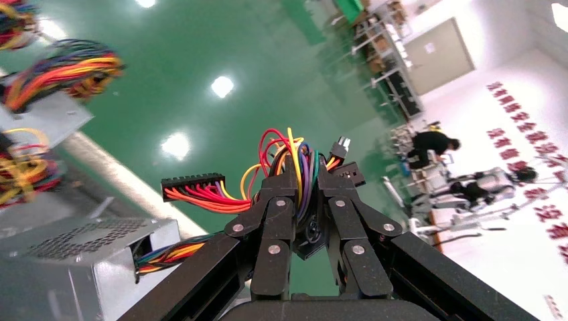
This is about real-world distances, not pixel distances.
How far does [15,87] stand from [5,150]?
0.084m

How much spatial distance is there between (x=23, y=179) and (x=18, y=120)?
70 millimetres

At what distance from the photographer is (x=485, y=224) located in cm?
517.7

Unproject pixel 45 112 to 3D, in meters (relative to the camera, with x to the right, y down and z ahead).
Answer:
(-0.226, -0.049, 0.273)

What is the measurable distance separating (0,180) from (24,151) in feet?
0.098

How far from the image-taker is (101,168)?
38.4cm

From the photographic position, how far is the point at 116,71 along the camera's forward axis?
347 mm

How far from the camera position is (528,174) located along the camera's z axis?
4.439m

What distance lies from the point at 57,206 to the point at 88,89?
17.3 centimetres

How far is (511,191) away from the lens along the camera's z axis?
423.2cm

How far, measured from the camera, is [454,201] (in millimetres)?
4602

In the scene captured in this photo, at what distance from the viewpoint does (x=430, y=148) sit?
20.410ft

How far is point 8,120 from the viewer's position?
24.3 centimetres

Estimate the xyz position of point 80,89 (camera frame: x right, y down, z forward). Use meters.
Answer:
(-0.229, -0.082, 0.322)
